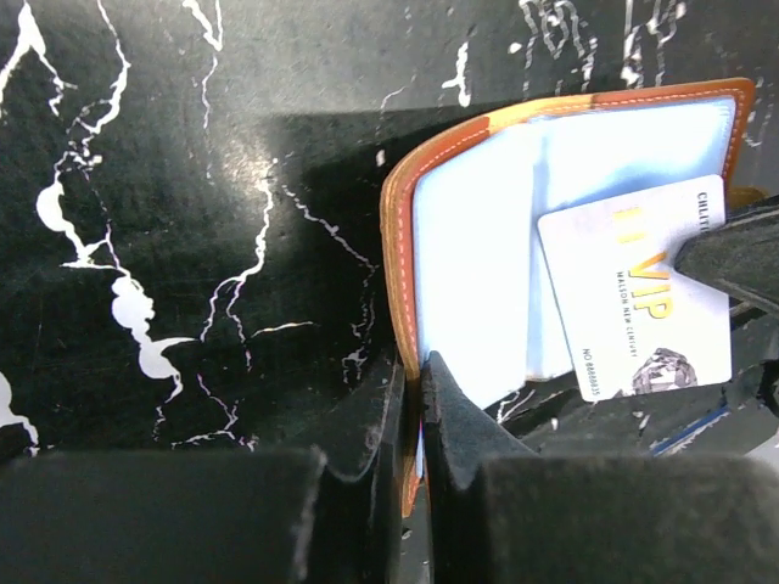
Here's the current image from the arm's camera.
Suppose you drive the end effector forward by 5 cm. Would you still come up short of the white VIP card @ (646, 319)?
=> Nope
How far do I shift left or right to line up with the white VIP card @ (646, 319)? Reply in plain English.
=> Taken left-right from the claw, the white VIP card @ (646, 319) is located 8.0 cm right.
